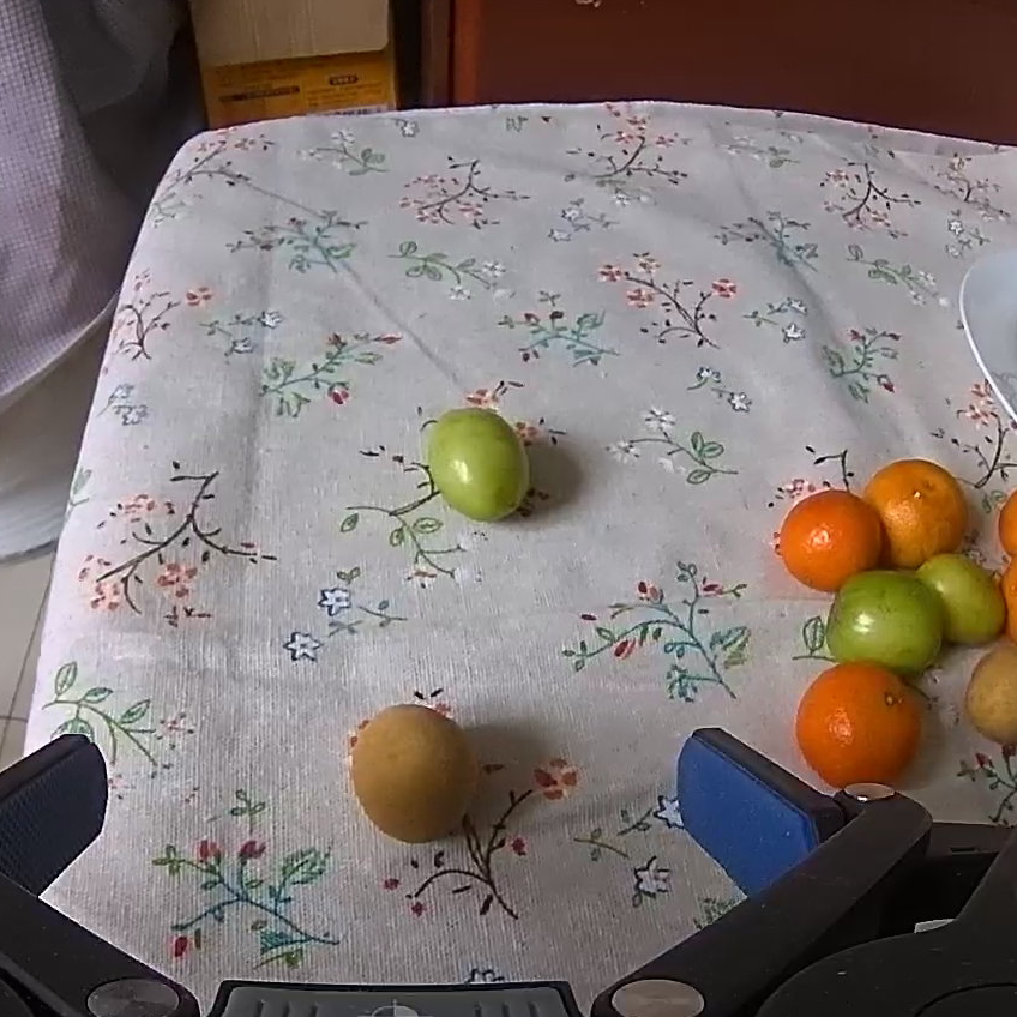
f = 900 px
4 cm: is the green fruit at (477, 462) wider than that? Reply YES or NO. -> NO
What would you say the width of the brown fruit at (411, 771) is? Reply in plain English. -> The span of the brown fruit at (411, 771) from edge to edge is 3 cm.
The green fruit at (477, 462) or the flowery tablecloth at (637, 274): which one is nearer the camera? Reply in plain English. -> Between the green fruit at (477, 462) and the flowery tablecloth, the one that comes first in depth is the green fruit.
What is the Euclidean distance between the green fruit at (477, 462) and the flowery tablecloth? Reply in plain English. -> Straight-line distance, the green fruit at (477, 462) to the flowery tablecloth: 15 cm.
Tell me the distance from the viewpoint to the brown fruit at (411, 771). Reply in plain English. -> The brown fruit at (411, 771) lies at roughly 18 cm from the camera.
